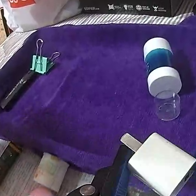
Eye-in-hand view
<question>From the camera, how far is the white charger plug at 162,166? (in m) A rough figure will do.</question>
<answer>It's about 0.10 metres away.</answer>
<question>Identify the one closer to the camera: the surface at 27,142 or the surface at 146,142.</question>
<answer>Pretty sure it's the surface at 146,142.</answer>
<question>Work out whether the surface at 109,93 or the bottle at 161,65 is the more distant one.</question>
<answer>The surface at 109,93 is further.</answer>
